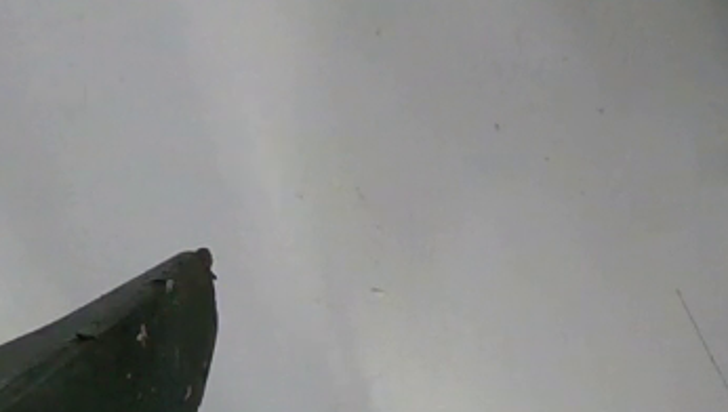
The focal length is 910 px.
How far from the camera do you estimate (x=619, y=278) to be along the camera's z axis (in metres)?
0.327

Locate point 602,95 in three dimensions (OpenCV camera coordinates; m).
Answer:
(0.083, -0.038, 0.303)

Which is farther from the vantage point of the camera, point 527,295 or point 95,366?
point 527,295

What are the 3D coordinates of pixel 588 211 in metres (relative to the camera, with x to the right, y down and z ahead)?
(0.080, 0.002, 0.316)

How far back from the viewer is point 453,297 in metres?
0.320

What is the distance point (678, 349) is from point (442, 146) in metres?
0.128

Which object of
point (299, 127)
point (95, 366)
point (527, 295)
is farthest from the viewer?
point (527, 295)

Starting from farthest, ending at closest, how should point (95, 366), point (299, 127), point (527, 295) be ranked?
point (527, 295) → point (299, 127) → point (95, 366)

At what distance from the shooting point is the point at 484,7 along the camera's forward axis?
0.946 feet

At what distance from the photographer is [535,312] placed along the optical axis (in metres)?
0.326

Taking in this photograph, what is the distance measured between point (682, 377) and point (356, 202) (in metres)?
0.150

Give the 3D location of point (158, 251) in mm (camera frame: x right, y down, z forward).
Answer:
(-64, 14, 300)

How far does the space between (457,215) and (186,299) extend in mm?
181

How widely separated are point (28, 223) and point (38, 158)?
2.1 centimetres

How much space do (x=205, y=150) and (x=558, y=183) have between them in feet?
0.391

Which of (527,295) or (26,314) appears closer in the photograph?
(26,314)

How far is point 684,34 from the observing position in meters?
0.300

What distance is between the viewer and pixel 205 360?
149 millimetres

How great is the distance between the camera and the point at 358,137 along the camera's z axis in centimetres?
29.7

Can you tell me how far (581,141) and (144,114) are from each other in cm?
14.4

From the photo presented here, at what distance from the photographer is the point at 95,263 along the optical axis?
29.8cm

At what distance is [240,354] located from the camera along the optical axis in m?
0.316
